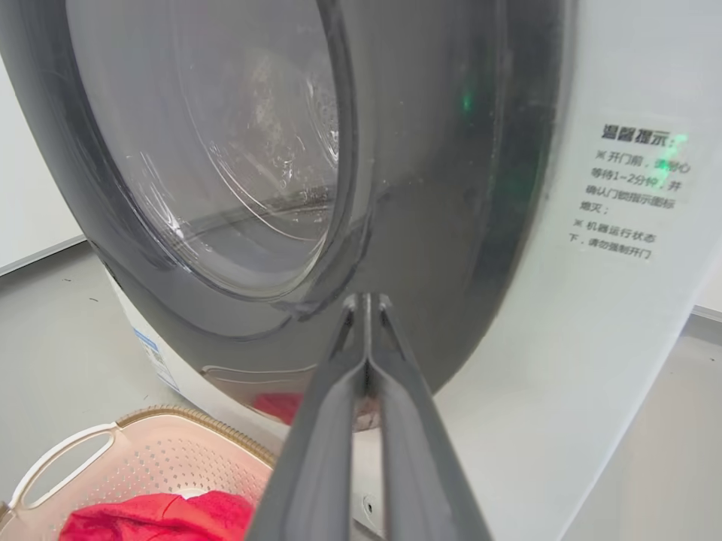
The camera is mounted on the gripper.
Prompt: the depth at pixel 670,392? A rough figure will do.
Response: 0.58 meters

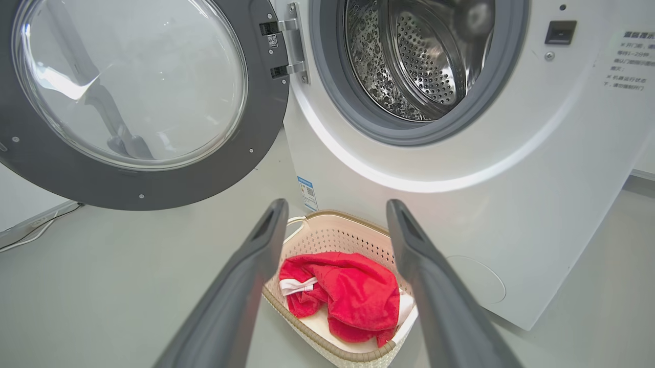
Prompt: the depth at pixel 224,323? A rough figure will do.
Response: 0.06 meters

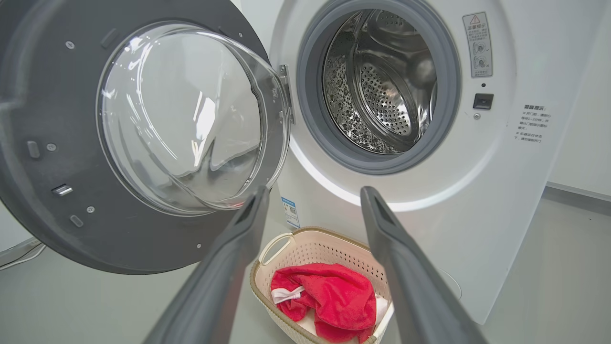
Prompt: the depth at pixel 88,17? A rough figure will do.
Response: 0.22 meters

